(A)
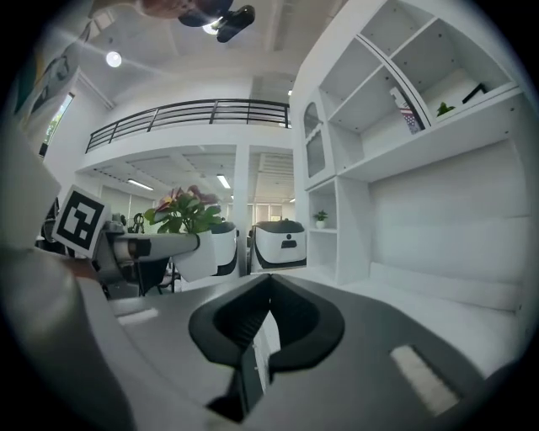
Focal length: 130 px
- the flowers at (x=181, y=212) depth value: 0.17 m
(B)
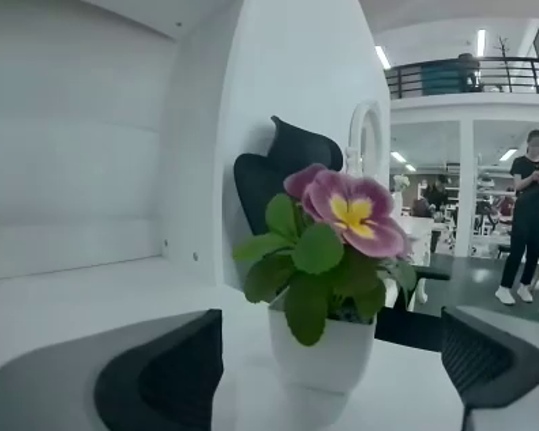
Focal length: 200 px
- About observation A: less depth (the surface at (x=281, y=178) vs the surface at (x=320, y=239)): the surface at (x=320, y=239)
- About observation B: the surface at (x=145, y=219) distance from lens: 0.43 m
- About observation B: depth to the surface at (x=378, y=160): 1.37 m
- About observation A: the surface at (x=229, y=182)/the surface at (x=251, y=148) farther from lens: the surface at (x=229, y=182)
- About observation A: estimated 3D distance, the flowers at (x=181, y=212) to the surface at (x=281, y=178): 3.67 m
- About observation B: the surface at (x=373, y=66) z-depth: 1.27 m
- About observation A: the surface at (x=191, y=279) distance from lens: 0.16 m
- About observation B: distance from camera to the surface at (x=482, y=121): 1.94 m
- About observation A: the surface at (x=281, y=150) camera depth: 2.10 m
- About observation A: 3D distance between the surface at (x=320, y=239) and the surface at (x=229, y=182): 3.49 m
